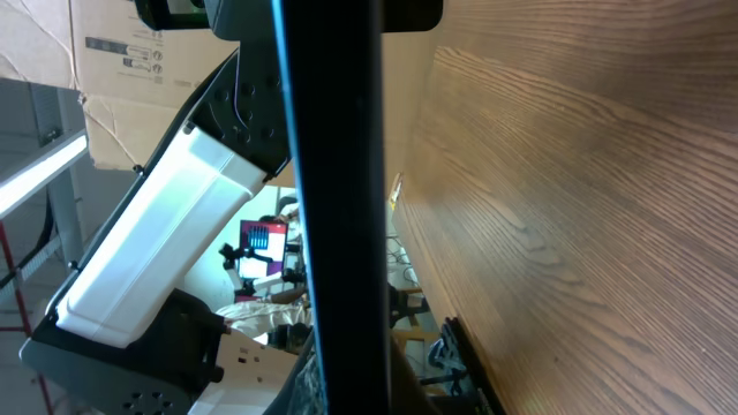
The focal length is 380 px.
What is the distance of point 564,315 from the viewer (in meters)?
0.378

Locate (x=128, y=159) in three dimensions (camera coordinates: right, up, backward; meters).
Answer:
(-0.479, 0.093, -0.749)

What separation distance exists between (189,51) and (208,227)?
1.961 feet

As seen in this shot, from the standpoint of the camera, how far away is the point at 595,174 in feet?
1.180

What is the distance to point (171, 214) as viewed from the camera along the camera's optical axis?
0.740 ft

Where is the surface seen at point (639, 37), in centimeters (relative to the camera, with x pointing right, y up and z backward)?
(24.2, 14.9, -32.8)

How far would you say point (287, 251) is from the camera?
9.312ft

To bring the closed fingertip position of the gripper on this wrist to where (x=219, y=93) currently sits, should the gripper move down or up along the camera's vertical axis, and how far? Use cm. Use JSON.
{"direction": "up", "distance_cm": 9.2}

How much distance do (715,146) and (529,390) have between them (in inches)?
11.74

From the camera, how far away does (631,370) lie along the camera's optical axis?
0.999 ft

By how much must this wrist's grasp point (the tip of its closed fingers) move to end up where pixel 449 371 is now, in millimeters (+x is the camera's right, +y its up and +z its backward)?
(122, -207, -449)

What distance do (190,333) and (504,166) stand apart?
419mm

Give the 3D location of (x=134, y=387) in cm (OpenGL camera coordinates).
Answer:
(-16.8, -13.2, -26.9)

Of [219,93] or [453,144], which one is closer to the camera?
[219,93]

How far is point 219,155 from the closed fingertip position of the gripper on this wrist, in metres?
0.150

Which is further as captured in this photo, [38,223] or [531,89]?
[38,223]

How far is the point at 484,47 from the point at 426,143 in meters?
0.241

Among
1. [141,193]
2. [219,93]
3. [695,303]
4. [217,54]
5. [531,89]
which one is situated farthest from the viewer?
[217,54]

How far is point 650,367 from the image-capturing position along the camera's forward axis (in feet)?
0.950

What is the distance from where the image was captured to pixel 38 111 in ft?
8.509

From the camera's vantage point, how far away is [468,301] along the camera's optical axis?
1.829 ft

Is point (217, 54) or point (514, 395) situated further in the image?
point (217, 54)

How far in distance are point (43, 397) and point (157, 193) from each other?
4367 millimetres

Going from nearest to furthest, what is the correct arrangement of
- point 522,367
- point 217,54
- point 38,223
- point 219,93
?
1. point 219,93
2. point 522,367
3. point 217,54
4. point 38,223

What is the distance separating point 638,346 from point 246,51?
0.358 meters

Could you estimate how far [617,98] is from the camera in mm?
344

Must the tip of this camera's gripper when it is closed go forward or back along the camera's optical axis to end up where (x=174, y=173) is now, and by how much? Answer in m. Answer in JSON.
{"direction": "forward", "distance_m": 0.118}
